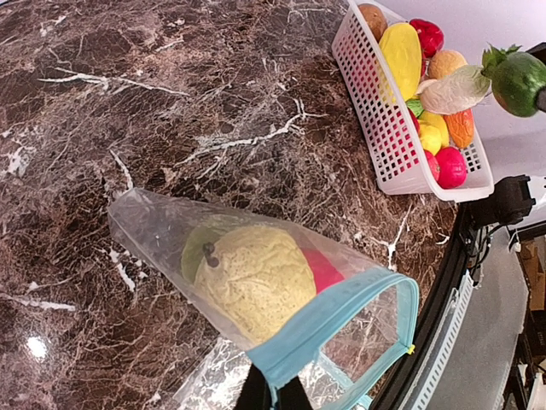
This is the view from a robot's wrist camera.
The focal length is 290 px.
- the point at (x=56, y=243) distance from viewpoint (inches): 7.9
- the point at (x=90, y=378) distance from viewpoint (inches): 7.1
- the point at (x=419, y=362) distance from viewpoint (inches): 13.7
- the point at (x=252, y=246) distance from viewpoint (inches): 5.5
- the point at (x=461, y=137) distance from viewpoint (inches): 16.5
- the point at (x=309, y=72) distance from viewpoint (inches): 15.9
